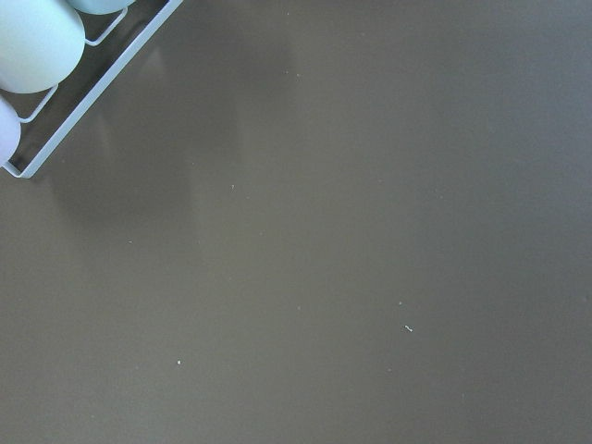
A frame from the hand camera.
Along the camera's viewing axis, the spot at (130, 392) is 38.8 cm out.
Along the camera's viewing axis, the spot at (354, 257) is 37.8 cm out.
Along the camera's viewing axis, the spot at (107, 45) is 36.8 cm out.
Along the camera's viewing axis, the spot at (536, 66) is 36.7 cm out.
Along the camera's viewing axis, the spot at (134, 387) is 38.7 cm out.
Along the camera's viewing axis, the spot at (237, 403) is 38.7 cm out.
